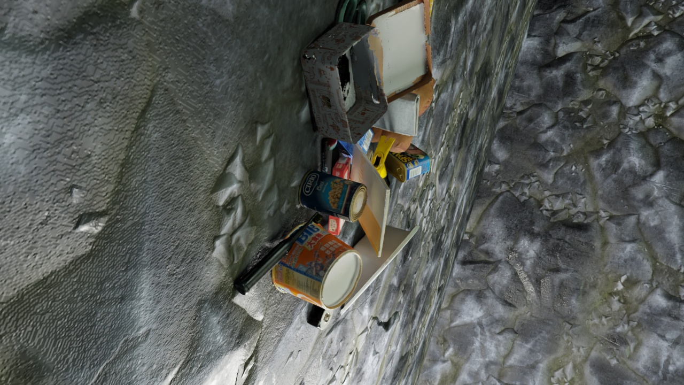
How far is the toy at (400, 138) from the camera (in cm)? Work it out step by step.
Edges: (372, 139), (434, 84)
True size parallel to the image plane ≈ 19.4 cm
Size in pixels = √((434 - 372)² + (139 - 84)²) = 83 px
Focal length ≈ 490 px
Depth = focal length · true size / size in pixels = 490 · 19.4 / 83 = 114.5 cm
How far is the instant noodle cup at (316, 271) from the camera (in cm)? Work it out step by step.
Edges: (288, 250), (351, 293)
True size parallel to the image plane ≈ 14.3 cm
Size in pixels = √((351 - 288)² + (293 - 250)²) = 76 px
Depth = focal length · true size / size in pixels = 490 · 14.3 / 76 = 92.2 cm
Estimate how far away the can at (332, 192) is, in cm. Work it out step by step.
Edges: (299, 185), (366, 204)
True size parallel to the image plane ≈ 13.0 cm
Size in pixels = √((366 - 299)² + (204 - 185)²) = 70 px
Depth = focal length · true size / size in pixels = 490 · 13.0 / 70 = 91.0 cm
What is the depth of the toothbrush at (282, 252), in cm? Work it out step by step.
Edges: (237, 290), (317, 212)
True size parallel to the image plane ≈ 19.6 cm
Size in pixels = √((317 - 237)² + (290 - 212)²) = 112 px
Depth = focal length · true size / size in pixels = 490 · 19.6 / 112 = 85.8 cm
